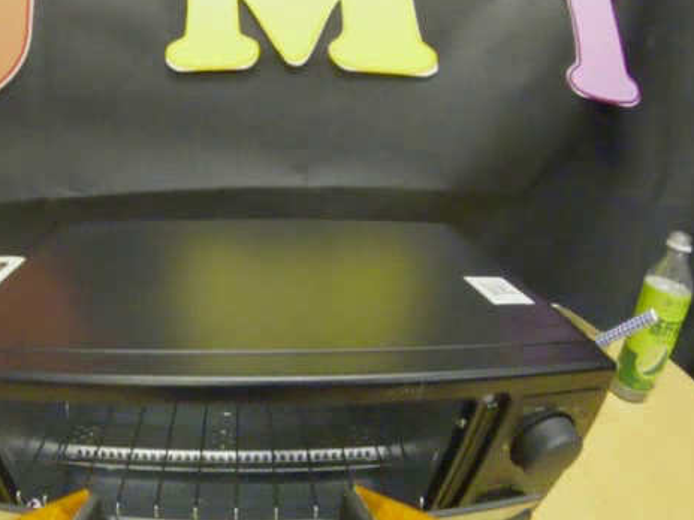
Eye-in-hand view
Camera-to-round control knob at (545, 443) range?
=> around 19 centimetres
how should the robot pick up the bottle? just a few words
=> grip gently around the middle, keep upright
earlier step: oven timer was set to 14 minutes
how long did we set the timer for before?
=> the timer was set to 14 minutes.
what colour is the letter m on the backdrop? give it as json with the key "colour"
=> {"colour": "yellow"}
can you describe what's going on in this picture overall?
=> a black toaster oven sits in front of a dark backdrop with big colourful letters on it. off to the right there's a plastic bottle on a light wood-coloured surface, and two orange gripper tips poke in at the bottom.
